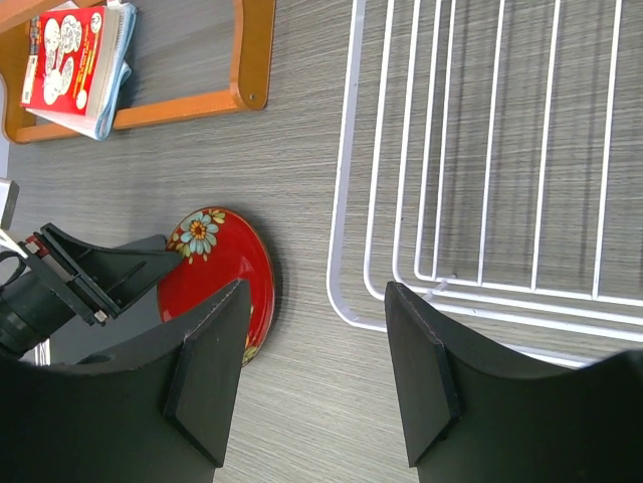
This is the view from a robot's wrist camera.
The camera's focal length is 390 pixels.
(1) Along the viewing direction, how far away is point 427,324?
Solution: Estimated at 9.7cm.
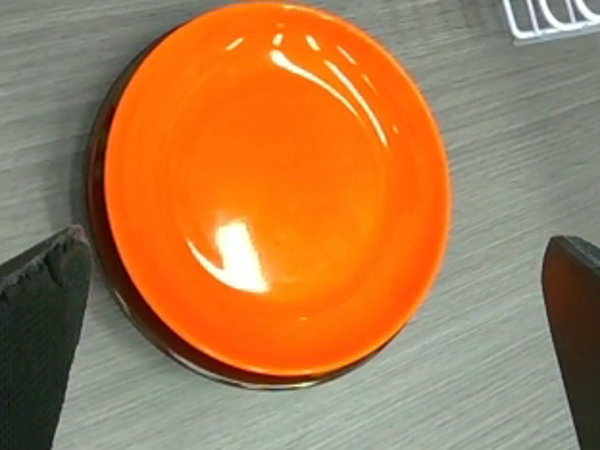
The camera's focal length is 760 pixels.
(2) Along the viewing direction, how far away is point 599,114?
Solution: Estimated at 42.1cm.
